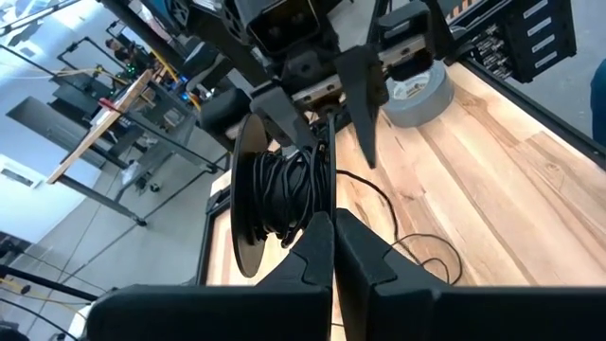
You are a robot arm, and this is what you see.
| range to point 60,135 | 462.3cm |
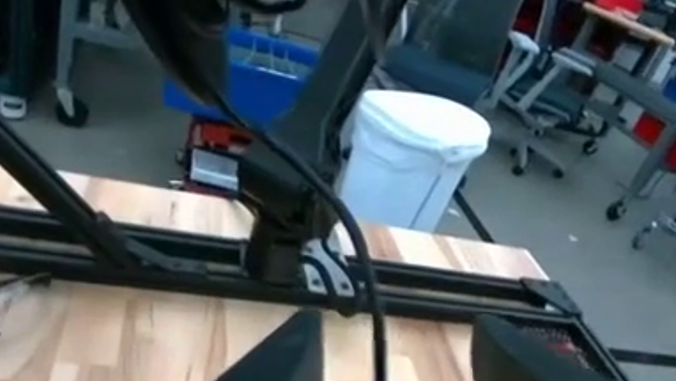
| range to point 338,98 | 49.3cm |
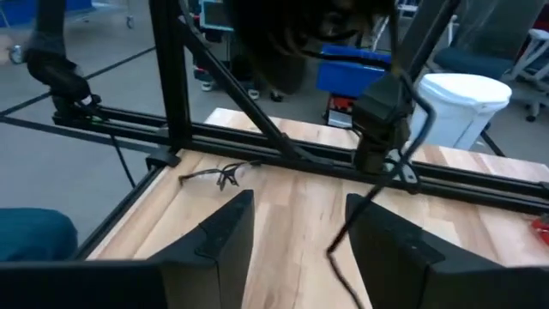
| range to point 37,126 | 185.1cm |
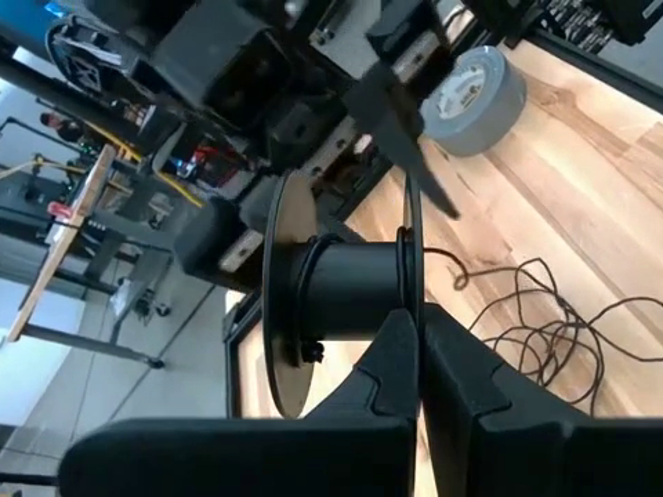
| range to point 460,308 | 48.7cm |
